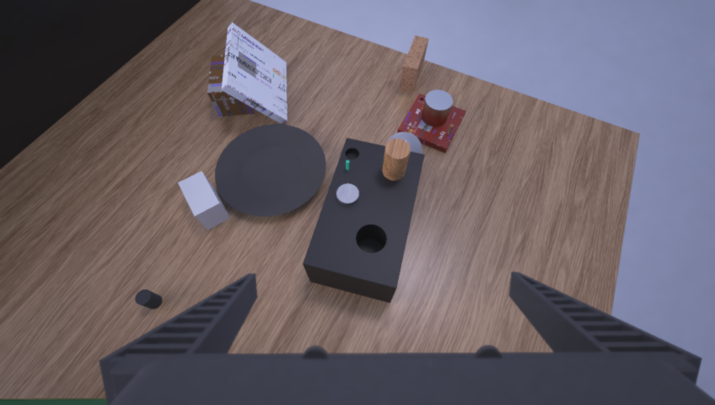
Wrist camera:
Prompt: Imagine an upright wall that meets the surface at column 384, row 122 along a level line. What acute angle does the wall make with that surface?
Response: ~90°.

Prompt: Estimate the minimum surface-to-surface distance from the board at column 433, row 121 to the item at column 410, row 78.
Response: ~1.3 centimeters.

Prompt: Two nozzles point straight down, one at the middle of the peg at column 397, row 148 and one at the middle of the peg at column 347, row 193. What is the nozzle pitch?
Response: ~7.0 centimeters.

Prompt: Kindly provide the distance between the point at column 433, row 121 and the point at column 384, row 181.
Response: ~17.7 centimeters.

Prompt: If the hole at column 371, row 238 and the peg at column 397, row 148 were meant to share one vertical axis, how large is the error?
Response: ~9.9 centimeters.

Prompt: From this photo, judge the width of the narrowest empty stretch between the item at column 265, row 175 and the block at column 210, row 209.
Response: ~0.4 centimeters.

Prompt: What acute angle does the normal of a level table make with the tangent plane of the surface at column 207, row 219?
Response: ~0°.

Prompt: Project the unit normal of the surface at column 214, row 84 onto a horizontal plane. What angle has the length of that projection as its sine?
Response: ~0°.

